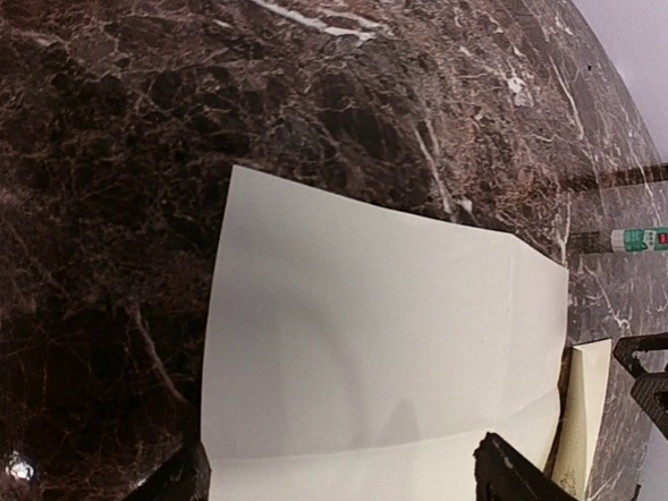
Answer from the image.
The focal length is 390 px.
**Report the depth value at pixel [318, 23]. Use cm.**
14.1 cm

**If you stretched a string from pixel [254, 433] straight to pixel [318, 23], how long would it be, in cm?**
15.7 cm

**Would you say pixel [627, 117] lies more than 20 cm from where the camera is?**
yes

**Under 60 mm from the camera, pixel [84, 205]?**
no

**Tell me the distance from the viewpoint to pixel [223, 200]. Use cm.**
11.9 cm

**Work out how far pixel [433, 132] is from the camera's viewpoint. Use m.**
0.174 m

